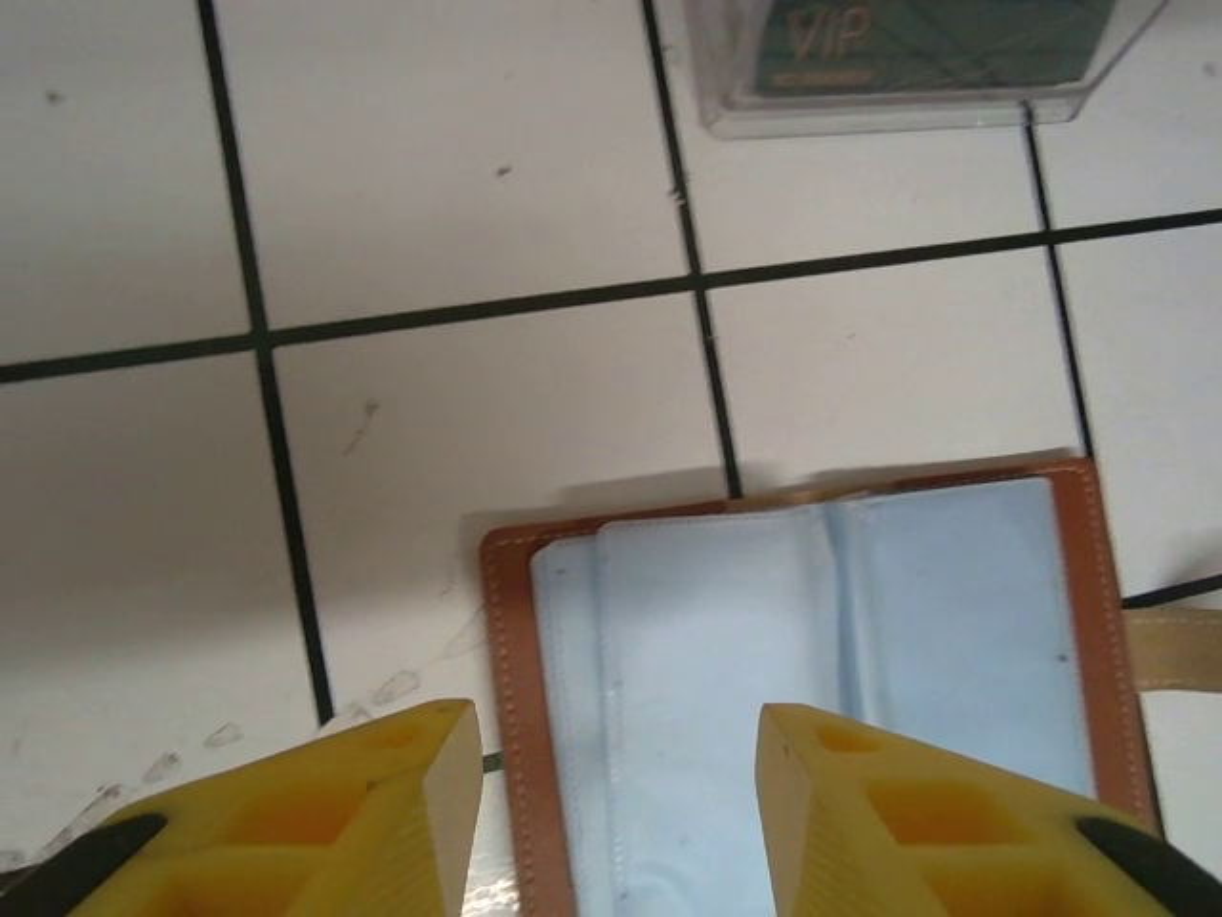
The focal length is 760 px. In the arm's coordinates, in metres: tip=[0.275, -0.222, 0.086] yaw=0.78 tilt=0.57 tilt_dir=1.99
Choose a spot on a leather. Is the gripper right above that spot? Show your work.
Leather: pixel (1114, 715)
Spot straight below the gripper: (540, 638)
Gap right in the picture ≈ 0.147 m
Gap up in the picture ≈ -0.025 m
Picture right, in the arm's axes = (cos(yaw), sin(yaw)) = (cos(0.78), sin(0.78)) = (0.711, 0.703)
Picture up, in the arm's axes = (-sin(yaw), cos(yaw)) = (-0.703, 0.711)
Move = gap right · picture right + gap up · picture up = 0.147 · (0.711, 0.703) + (-0.025) · (-0.703, 0.711) = (0.122, 0.086) m
Goal = tip + move = (0.275, -0.222) + (0.122, 0.086) = (0.397, -0.136) m
Distance to move = √(0.122² + 0.086²) = 0.149 m
Lined up (within 0.02 m)? 0.149 ≥ 0.02, so no
